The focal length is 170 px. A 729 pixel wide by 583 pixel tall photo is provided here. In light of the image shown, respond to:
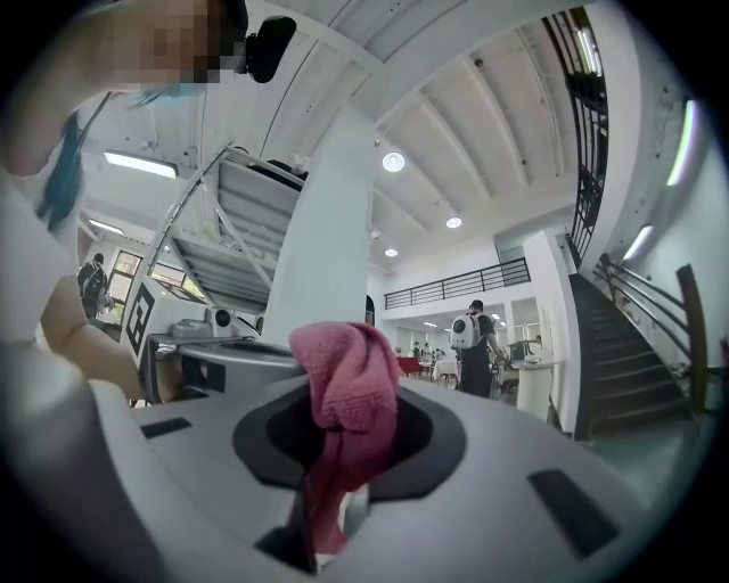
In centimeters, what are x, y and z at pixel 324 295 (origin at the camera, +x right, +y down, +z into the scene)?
(-9.7, 1.5, 44.7)

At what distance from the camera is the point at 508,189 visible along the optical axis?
159.68 inches

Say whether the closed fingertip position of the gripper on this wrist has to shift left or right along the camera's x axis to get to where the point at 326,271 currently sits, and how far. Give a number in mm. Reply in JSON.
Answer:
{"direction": "left", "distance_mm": 89}

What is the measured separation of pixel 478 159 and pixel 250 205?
18.438 feet

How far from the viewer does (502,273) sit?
4490mm

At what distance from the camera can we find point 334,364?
0.260ft

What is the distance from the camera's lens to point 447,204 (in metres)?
5.022

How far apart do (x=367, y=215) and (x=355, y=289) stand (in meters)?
0.296

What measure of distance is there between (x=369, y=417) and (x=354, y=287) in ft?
1.449

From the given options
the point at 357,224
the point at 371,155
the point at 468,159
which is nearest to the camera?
the point at 357,224

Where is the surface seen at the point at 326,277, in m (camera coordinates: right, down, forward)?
(-0.095, -0.034, 0.464)

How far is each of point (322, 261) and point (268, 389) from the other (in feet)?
1.383

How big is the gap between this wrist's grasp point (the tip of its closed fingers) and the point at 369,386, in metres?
0.040

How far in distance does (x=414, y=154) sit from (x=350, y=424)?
538.8 centimetres

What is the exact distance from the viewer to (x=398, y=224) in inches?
242.42

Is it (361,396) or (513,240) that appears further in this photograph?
(513,240)

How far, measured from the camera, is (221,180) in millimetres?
682

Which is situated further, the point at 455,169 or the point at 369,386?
the point at 455,169

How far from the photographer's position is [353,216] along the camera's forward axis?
0.569 m

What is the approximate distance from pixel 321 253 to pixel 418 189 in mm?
5543

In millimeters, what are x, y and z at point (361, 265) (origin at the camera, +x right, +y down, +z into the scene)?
(2, -75, 535)

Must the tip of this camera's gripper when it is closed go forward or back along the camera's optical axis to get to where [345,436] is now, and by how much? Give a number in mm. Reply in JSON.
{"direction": "back", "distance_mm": 39}

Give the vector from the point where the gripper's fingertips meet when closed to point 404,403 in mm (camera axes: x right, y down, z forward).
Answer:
(26, -3, -40)

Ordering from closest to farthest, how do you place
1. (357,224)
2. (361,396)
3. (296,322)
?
(361,396)
(296,322)
(357,224)

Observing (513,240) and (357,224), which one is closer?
(357,224)

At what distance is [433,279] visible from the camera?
19.902ft

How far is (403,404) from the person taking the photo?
0.220 ft
